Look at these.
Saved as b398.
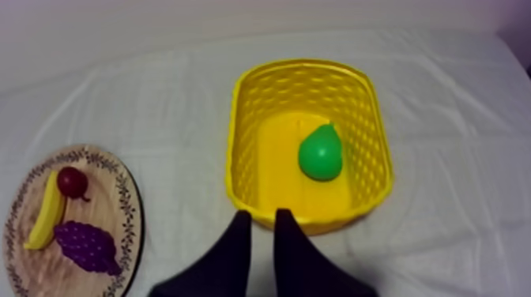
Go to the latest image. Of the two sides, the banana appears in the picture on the left.
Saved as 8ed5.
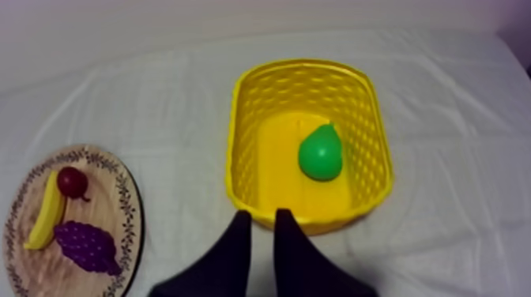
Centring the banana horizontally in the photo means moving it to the right.
